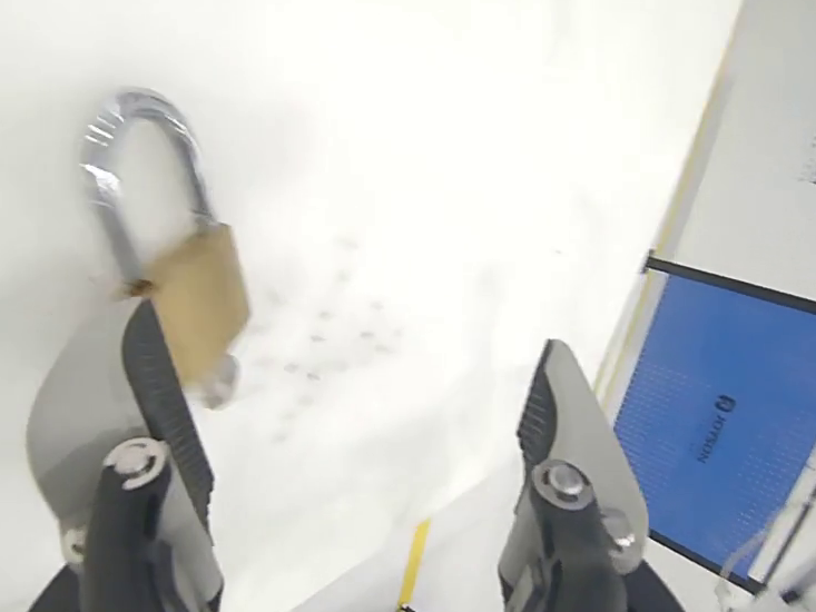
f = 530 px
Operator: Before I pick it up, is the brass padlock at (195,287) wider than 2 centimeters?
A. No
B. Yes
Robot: B. Yes
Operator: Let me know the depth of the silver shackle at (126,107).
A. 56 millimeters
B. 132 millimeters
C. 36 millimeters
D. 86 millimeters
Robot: B. 132 millimeters
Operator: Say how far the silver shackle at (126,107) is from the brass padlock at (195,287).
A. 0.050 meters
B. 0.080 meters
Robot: A. 0.050 meters
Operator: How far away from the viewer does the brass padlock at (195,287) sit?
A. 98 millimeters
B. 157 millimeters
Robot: B. 157 millimeters
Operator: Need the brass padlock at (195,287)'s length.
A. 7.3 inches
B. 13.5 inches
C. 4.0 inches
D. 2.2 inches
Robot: C. 4.0 inches
